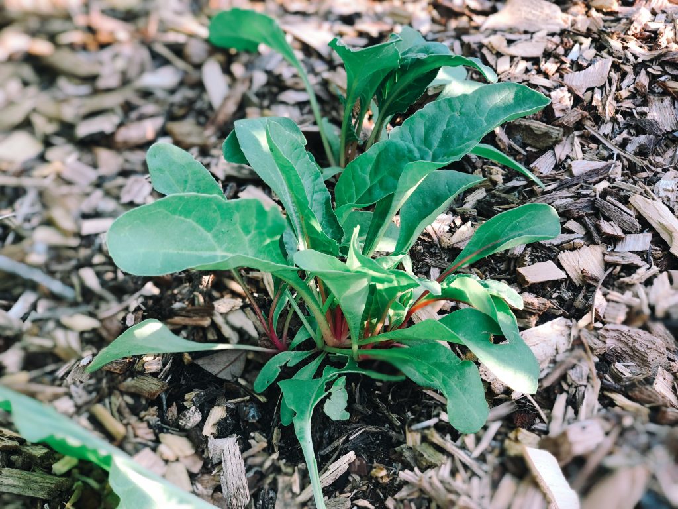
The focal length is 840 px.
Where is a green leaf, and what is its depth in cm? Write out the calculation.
Location: (198, 236)
Endpoints: (107, 238), (282, 233)
Apparent size = √((282 - 107)² + (238 - 233)²) = 175 px
Real size ≈ 8.0 cm
Depth = focal length · real size / apparent size = 840 · 8.0 / 175 = 38.4 cm
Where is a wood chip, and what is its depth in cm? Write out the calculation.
Location: (144, 386)
Endpoints: (118, 386), (168, 387)
Apparent size = √((168 - 118)² + (387 - 386)²) = 50 px
Real size ≈ 2.9 cm
Depth = focal length · real size / apparent size = 840 · 2.9 / 50 = 48.7 cm
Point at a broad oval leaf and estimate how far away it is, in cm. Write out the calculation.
Location: (154, 344)
Endpoints: (93, 358), (273, 350)
Apparent size = √((273 - 93)² + (358 - 350)²) = 180 px
Real size ≈ 9.1 cm
Depth = focal length · real size / apparent size = 840 · 9.1 / 180 = 42.5 cm
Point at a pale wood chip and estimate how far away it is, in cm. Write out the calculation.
Location: (539, 274)
Endpoints: (518, 276), (562, 271)
Apparent size = √((562 - 518)² + (276 - 271)²) = 44 px
Real size ≈ 2.6 cm
Depth = focal length · real size / apparent size = 840 · 2.6 / 44 = 49.6 cm
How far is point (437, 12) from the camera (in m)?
0.66
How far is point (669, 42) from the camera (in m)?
0.57
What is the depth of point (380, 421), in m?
0.46
